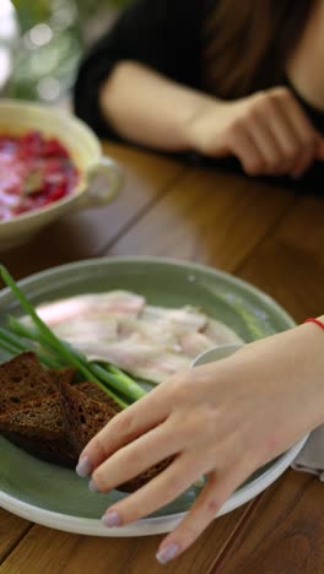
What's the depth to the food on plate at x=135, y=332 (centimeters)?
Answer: Maybe 87.9 cm.
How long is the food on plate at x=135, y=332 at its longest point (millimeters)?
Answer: Approximately 160 mm.
